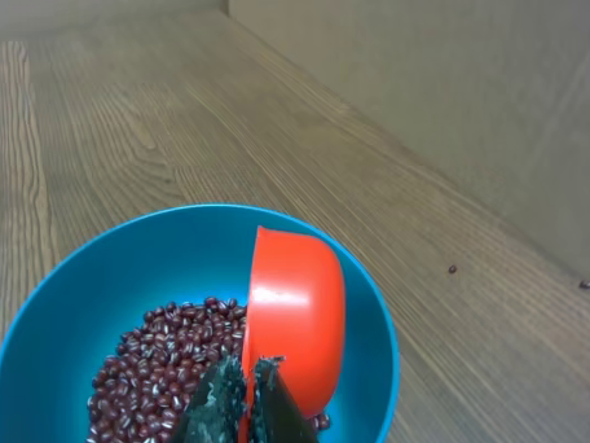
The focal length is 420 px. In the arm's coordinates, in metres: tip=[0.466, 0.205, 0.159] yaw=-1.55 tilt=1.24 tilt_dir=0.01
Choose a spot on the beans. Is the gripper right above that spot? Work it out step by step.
Beans: at (154, 369)
Where the gripper would land: below the image
Error right in the image ~ -0.049 m
Error up in the image ~ 0.065 m
Image right, in the arm's axes = (cos(yaw), sin(yaw)) = (cos(-1.55), sin(-1.55)) = (0.021, -1.000)
Image up, in the arm's axes = (-sin(yaw), cos(yaw)) = (1.000, 0.021)
Move = error right * image right + error up * image up = -0.049 * (0.021, -1.000) + 0.065 * (1.000, 0.021) = (0.064, 0.050) m
Target = tip + move = (0.466, 0.205) + (0.064, 0.050) = (0.530, 0.255) m
Length of the move = sqrt(0.064**2 + 0.050**2) = 0.081 m
Lined up (within 0.02 m)? 0.081 >= 0.02, so no
